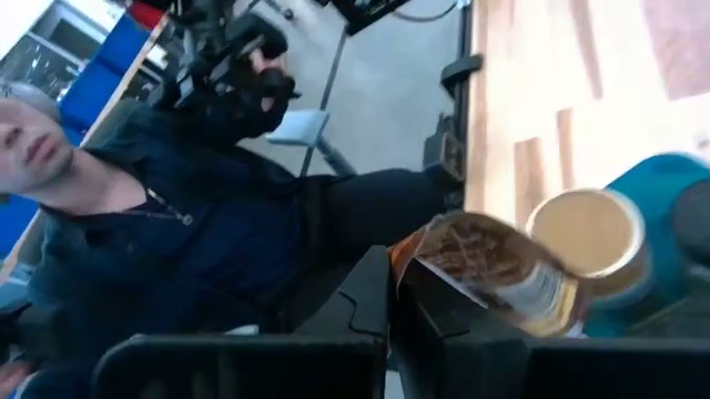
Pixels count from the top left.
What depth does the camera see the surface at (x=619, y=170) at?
12.3 in, roughly.
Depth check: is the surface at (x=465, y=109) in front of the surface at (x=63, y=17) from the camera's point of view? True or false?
true
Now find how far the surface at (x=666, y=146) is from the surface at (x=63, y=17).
Straight line: 139.5 in.
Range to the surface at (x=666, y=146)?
Around 11.7 in.
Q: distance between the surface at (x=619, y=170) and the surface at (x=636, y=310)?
Roughly 5.6 in.
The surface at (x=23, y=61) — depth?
About 98.1 in from the camera.
